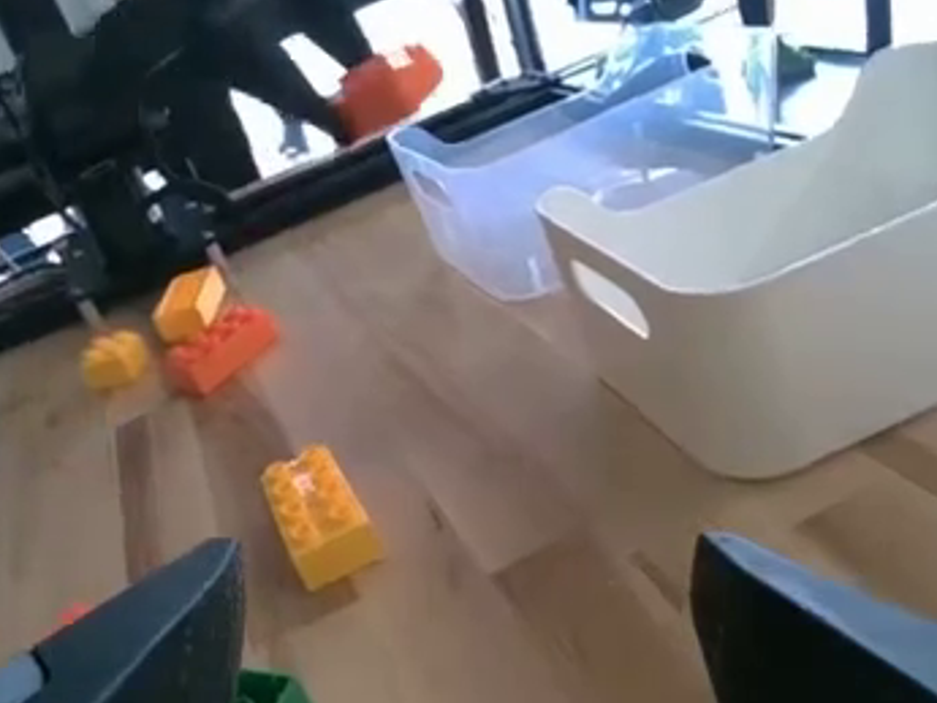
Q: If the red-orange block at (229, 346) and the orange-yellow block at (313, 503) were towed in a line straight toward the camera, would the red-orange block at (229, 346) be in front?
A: No.
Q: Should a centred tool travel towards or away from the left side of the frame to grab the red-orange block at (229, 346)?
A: Towards.
